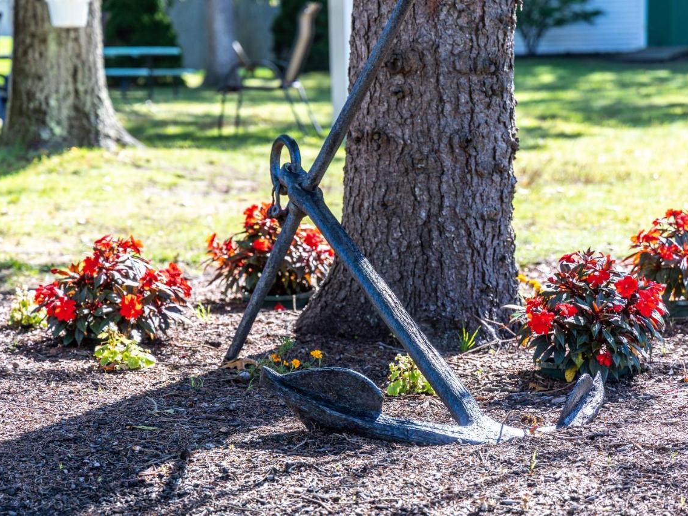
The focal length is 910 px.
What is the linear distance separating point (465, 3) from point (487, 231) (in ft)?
2.99

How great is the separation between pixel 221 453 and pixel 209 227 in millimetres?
3919

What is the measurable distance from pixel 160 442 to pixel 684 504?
4.92 feet

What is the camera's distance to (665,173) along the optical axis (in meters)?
7.85

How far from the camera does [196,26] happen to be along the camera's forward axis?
894 inches

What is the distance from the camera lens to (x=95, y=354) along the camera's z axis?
350 centimetres

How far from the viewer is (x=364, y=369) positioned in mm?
3464

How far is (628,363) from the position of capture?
10.6 feet

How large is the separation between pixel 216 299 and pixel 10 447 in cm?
203

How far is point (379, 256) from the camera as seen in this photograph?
12.3 feet

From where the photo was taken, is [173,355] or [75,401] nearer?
[75,401]

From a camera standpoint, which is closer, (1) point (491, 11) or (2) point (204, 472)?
(2) point (204, 472)

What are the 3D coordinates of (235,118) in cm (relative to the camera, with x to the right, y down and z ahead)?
(-145, -186, 1210)

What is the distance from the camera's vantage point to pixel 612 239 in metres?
5.74

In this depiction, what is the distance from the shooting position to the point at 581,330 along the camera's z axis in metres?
3.27

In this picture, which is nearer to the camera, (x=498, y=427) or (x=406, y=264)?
(x=498, y=427)

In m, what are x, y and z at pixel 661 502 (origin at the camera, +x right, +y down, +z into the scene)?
(0.81, 0.62, 2.29)

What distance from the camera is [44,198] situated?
284 inches

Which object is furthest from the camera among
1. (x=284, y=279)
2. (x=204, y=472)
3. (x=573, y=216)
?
(x=573, y=216)

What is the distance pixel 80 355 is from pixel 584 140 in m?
7.35

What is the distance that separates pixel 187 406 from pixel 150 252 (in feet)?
9.07

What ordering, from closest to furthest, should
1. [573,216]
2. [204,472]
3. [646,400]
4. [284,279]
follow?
[204,472]
[646,400]
[284,279]
[573,216]

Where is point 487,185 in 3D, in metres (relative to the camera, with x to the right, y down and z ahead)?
(0.58, -0.29, 3.67)
